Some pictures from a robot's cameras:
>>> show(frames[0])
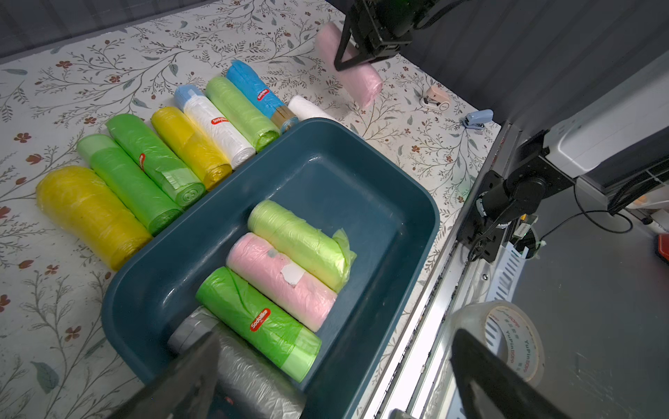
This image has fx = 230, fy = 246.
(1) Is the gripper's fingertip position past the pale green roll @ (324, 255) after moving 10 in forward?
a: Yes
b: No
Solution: a
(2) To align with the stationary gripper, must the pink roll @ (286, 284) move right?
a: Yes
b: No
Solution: a
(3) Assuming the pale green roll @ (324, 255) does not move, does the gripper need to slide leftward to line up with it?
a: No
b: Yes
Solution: b
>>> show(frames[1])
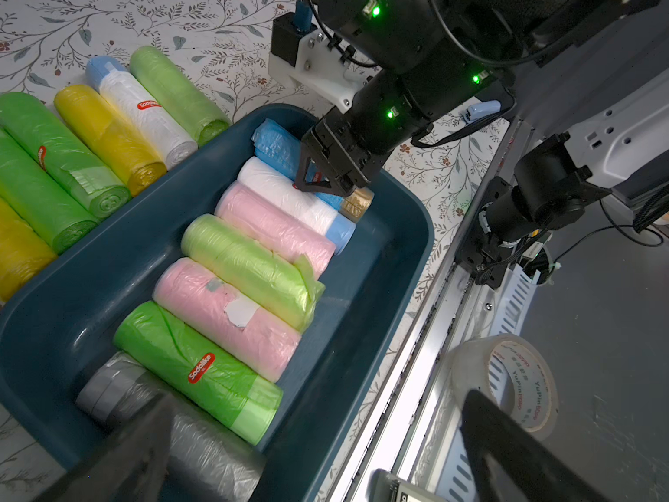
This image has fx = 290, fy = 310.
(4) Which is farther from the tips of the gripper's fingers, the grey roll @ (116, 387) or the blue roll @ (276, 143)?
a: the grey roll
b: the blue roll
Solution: b
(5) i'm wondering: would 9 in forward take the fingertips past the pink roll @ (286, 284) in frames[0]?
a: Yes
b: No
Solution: a
